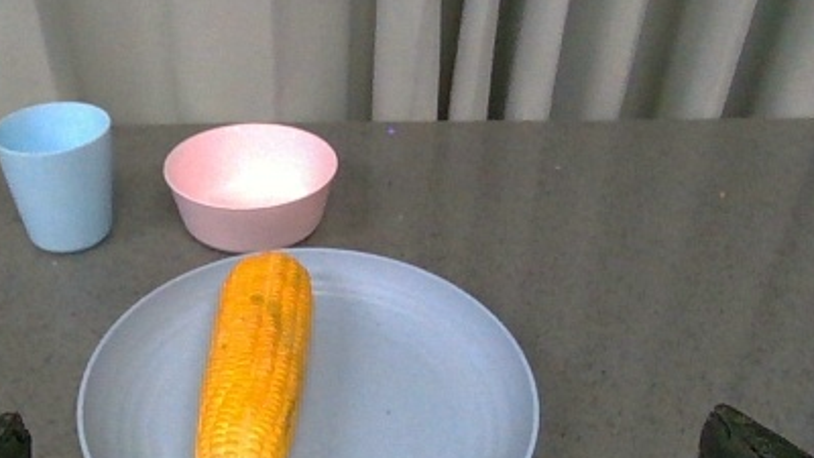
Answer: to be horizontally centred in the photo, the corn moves right.
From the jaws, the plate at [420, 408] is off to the right as seen in the photo.
